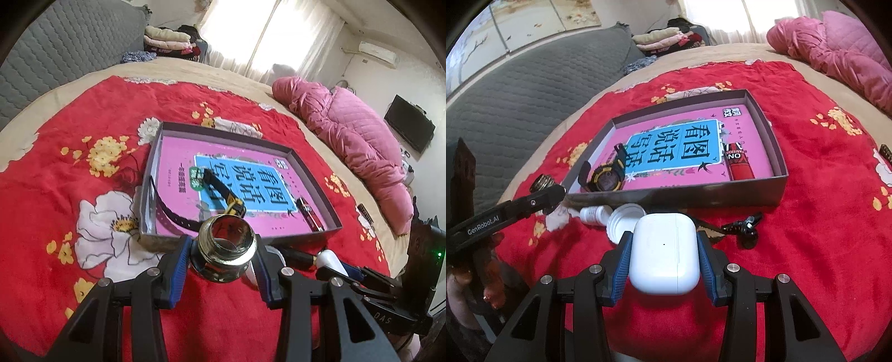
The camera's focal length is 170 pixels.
Q1. Give an estimate of the distance between the box @ x=306, y=174 and the surface at x=345, y=242. Roughly is fine.
A1. 7in

Q2. Which is nearer to the camera, would you say: the surface at x=296, y=115 or the box @ x=306, y=174?
A2. the box @ x=306, y=174

Q3. which of the surface at x=196, y=153 and the surface at x=153, y=150 does the camera see from farther away
A3. the surface at x=196, y=153

Q4. Compare the depth of the surface at x=136, y=125 and the surface at x=311, y=125. Which is farther?
A4. the surface at x=311, y=125

Q5. How far off is the surface at x=345, y=242 from whoever took this picture? Roughly is fine.
A5. 10in

Q6. Please report the distance between the lens and the surface at x=103, y=195. Roughly is fine.
A6. 7in

